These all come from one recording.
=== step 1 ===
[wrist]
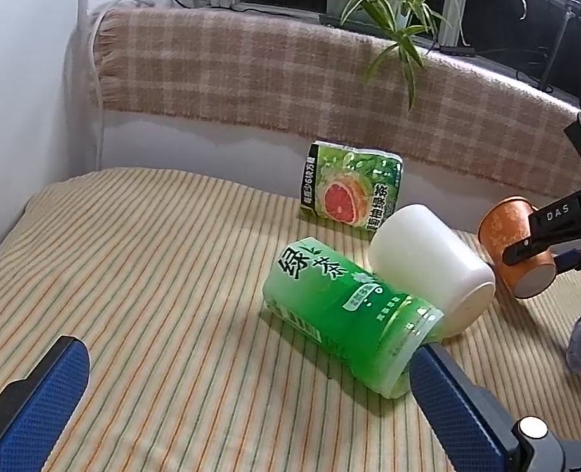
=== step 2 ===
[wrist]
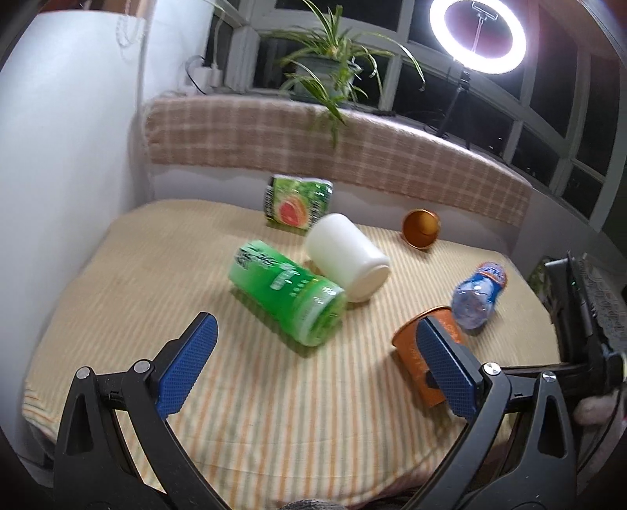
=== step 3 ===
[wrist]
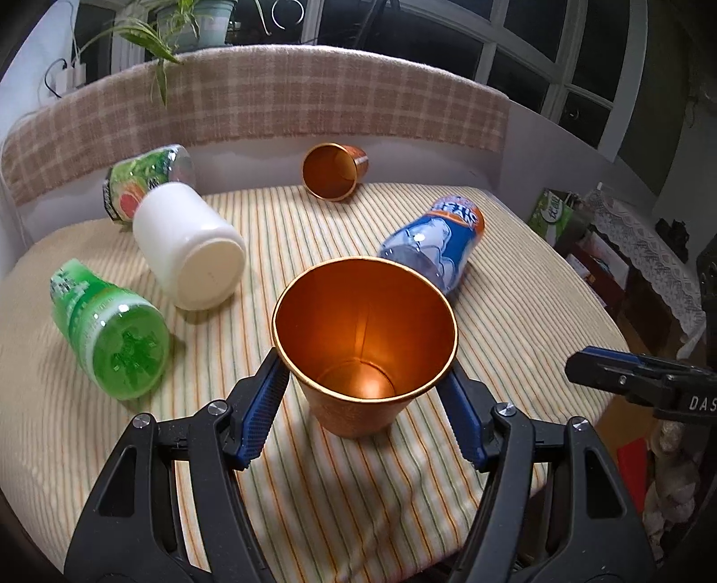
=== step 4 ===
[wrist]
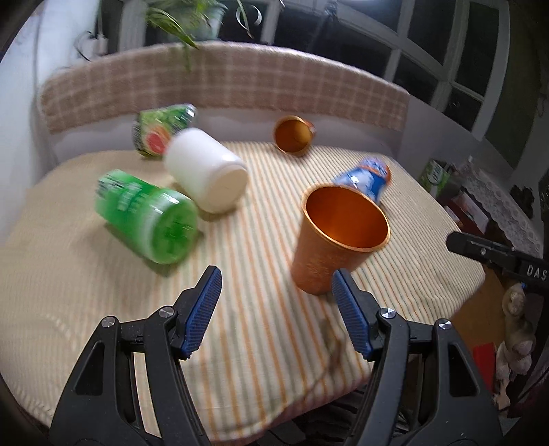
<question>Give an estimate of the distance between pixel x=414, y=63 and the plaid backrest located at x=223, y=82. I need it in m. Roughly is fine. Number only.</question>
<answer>1.62</answer>
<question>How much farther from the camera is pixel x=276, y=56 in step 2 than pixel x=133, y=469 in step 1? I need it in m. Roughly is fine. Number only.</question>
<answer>0.71</answer>
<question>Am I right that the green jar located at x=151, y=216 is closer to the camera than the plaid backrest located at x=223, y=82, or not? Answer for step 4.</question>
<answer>yes</answer>
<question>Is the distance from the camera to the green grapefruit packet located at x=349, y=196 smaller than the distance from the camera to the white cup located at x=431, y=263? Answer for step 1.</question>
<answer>no</answer>
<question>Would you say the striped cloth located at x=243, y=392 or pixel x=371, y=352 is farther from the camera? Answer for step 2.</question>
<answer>pixel x=371, y=352</answer>
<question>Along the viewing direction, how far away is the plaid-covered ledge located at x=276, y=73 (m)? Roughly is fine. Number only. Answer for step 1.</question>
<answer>0.43</answer>
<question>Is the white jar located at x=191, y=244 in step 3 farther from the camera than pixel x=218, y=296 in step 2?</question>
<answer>no</answer>
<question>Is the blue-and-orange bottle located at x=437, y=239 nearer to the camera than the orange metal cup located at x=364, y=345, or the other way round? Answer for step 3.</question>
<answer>orange metal cup</answer>
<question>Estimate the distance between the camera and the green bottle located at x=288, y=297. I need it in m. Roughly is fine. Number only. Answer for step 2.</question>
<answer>0.21</answer>
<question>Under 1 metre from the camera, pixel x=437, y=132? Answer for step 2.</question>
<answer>yes</answer>
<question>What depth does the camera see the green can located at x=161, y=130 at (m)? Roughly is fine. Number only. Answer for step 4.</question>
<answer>0.27</answer>
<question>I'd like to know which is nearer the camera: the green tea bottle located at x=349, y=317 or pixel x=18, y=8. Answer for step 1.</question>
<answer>green tea bottle located at x=349, y=317</answer>
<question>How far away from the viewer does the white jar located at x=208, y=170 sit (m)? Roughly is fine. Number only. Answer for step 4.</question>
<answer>0.20</answer>
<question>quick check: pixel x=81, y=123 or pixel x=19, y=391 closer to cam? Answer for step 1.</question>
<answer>pixel x=19, y=391</answer>
